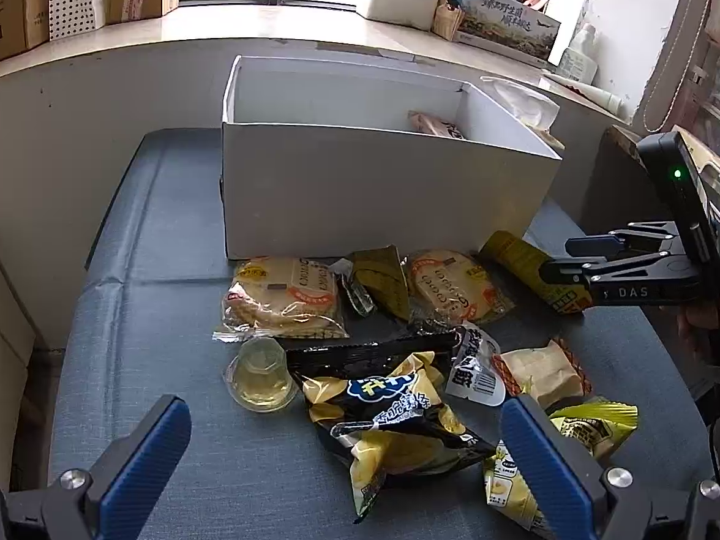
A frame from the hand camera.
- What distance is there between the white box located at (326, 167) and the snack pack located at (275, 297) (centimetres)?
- Around 9.7 centimetres.
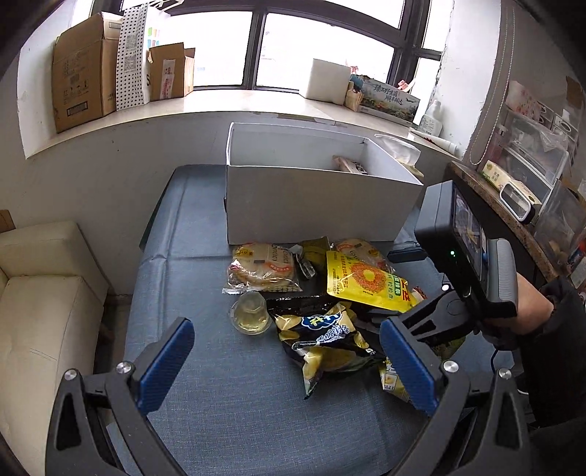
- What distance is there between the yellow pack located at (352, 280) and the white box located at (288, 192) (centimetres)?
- Around 12.8 centimetres.
